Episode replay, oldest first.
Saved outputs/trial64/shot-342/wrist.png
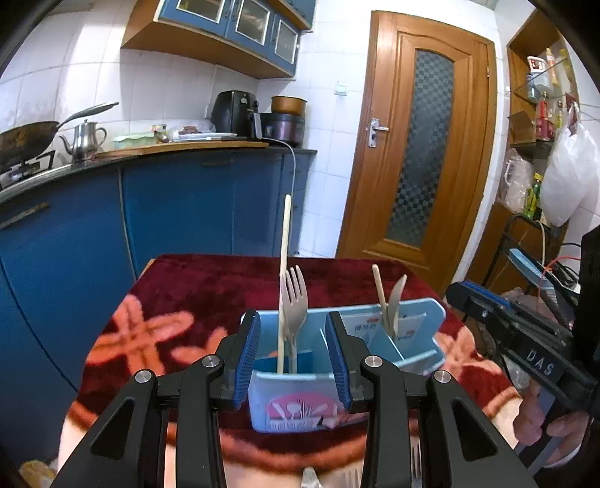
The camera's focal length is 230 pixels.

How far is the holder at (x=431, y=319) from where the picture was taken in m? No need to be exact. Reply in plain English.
It's roughly 0.21 m from the lens.

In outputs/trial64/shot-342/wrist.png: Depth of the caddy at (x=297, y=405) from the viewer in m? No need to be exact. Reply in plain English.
The camera is 0.14 m from the caddy at (x=297, y=405).

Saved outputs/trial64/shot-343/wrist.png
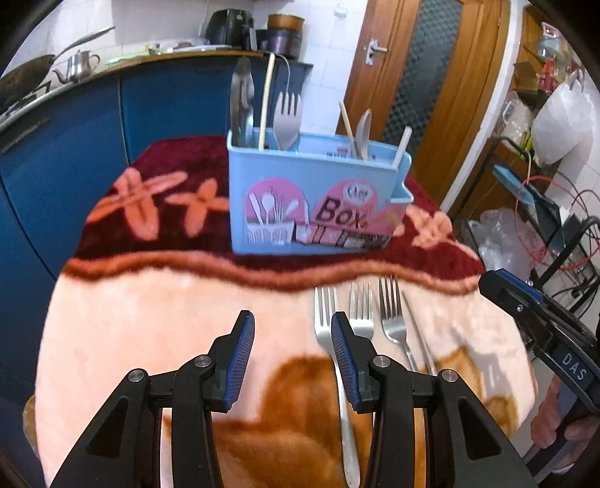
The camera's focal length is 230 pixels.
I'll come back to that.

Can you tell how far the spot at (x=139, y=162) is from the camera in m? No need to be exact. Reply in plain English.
I'd say 0.32 m.

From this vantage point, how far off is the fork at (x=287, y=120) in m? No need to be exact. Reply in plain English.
The depth is 0.19 m.

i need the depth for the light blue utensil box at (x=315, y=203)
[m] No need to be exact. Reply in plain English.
About 0.19 m.

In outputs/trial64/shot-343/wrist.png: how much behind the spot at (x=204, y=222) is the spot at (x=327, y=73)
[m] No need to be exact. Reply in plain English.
It's 0.88 m farther away.

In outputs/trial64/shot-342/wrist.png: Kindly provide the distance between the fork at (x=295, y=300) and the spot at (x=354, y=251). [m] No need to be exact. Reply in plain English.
~1.40 m

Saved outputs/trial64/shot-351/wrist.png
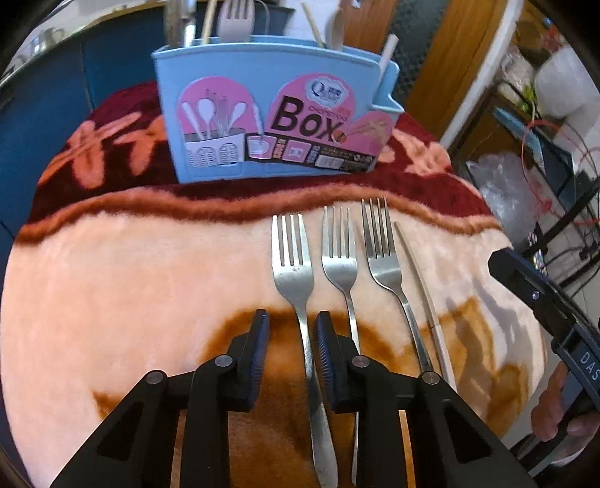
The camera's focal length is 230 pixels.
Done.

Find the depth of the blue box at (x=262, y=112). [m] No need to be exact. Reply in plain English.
Around 0.13 m.

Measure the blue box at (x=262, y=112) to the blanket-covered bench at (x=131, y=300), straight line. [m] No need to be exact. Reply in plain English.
It's about 0.14 m.

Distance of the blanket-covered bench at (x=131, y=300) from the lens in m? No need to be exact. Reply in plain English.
That's 0.11 m.

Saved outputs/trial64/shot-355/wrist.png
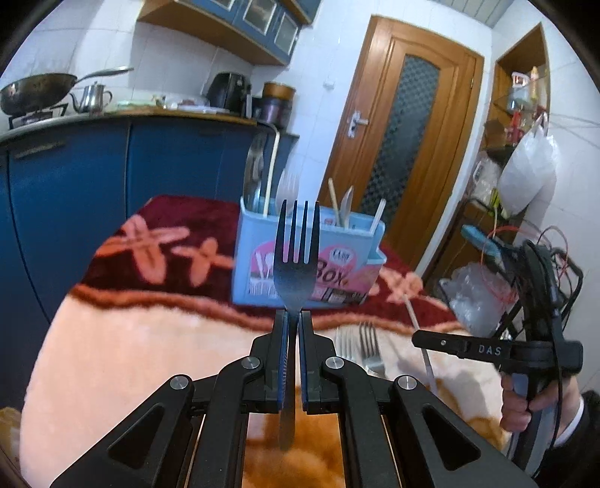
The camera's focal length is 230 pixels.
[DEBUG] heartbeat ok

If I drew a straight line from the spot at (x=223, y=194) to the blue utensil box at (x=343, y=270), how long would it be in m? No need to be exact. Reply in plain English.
Close to 0.95 m.

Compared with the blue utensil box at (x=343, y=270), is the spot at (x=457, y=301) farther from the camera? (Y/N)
Y.

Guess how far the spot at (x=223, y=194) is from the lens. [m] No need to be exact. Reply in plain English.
The camera is 1.07 m from the spot at (x=223, y=194).

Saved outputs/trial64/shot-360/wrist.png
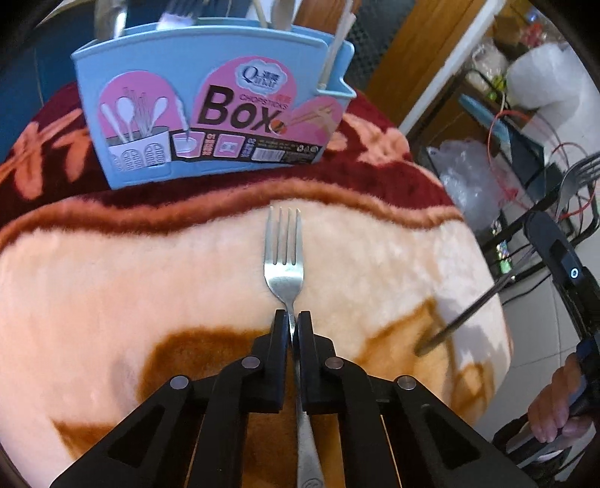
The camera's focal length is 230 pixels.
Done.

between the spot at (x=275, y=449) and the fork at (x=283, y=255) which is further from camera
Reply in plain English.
The fork at (x=283, y=255) is the farther one.

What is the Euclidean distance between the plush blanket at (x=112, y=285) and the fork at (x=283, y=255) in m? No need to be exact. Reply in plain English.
Just about 0.10 m.

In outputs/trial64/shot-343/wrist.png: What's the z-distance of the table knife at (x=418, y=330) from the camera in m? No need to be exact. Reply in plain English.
It's roughly 0.19 m from the lens.

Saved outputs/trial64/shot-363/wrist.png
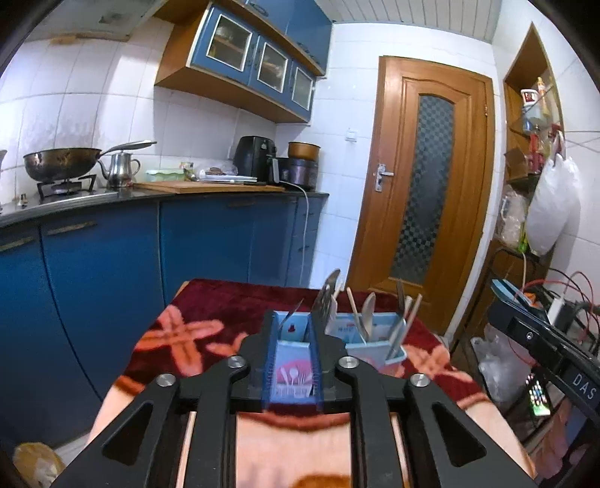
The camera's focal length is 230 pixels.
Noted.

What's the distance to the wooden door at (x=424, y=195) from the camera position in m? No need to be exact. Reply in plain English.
Close to 1.27 m.

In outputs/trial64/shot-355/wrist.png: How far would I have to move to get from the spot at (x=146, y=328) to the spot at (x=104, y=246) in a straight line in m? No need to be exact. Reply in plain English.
Around 0.17 m, point to point.

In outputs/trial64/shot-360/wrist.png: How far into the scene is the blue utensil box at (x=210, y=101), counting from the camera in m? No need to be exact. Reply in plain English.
I'd say 0.10 m.

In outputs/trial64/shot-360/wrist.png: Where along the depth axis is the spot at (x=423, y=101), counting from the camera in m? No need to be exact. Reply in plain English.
The spot at (x=423, y=101) sits about 1.01 m away.

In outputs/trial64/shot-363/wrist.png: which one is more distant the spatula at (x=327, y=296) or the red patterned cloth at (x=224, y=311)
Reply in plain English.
Looks like the red patterned cloth.

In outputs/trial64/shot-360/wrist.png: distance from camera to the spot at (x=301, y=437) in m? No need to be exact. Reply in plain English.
I'd say 0.09 m.

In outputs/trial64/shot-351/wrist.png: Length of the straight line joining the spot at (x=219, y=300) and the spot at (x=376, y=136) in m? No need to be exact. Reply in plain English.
That's roughly 0.18 m.

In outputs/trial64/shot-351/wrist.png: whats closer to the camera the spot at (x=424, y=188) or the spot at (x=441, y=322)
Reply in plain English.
Should be the spot at (x=441, y=322).

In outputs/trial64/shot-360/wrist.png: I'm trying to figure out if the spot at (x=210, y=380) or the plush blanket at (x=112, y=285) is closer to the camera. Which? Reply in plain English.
The spot at (x=210, y=380) is closer.

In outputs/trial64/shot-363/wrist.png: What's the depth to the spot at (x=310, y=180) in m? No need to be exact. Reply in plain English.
Around 1.50 m.

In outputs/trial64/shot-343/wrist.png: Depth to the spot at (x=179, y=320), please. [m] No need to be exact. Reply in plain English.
It's about 0.17 m away.

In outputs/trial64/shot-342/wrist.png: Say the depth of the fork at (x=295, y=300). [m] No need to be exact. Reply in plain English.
Somewhere near 0.16 m.

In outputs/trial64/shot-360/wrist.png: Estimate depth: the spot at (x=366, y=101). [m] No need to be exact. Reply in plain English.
Depth: 0.32 m.

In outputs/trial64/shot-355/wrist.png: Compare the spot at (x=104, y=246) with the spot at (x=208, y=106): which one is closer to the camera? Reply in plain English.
Looks like the spot at (x=104, y=246).

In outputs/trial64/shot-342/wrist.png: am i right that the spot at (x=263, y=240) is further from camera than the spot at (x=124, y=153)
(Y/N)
Y.

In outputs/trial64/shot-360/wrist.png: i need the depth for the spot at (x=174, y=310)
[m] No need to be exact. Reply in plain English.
I'd estimate 0.11 m.

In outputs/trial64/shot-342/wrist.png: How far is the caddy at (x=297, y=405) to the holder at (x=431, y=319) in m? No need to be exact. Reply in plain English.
Best guess: 0.16 m.

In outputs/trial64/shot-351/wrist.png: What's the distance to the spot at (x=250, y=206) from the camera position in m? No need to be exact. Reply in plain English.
Roughly 0.16 m from the viewpoint.

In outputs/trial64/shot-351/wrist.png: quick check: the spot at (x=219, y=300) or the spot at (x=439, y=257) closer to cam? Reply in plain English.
The spot at (x=219, y=300), by the look of it.

